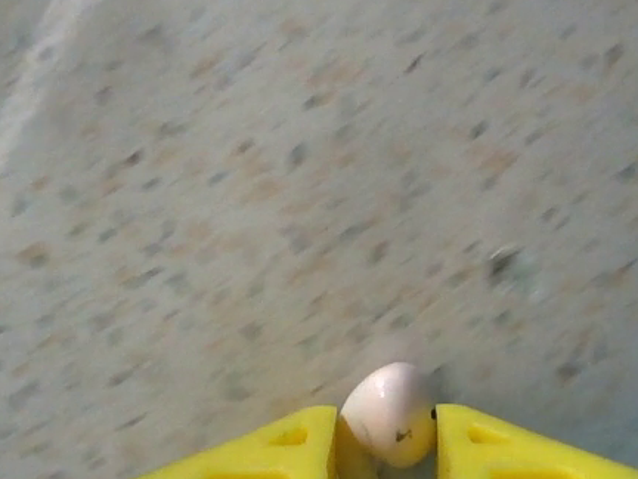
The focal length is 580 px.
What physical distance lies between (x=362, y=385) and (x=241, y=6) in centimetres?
6.4

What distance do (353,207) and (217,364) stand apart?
0.115ft

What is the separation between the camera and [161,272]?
99 mm

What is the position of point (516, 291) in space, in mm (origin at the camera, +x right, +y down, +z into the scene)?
(33, 9, 96)

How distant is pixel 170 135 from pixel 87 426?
0.168ft

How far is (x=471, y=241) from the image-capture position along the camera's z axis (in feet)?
0.313

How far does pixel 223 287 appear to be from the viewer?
0.099 meters

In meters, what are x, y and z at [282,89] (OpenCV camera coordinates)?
(-0.006, -0.024, 0.095)

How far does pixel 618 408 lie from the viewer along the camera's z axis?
0.097 meters

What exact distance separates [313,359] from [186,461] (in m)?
0.030

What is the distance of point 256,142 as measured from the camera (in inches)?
3.77

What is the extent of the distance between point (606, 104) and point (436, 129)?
0.095 ft

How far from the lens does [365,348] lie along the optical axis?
9.8cm

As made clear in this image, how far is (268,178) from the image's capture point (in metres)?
0.096

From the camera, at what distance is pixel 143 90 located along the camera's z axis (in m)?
0.096

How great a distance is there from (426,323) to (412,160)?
2.7 cm

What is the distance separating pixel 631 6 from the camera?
0.090 m

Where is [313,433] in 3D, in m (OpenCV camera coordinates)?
(-0.001, 0.027, 0.081)
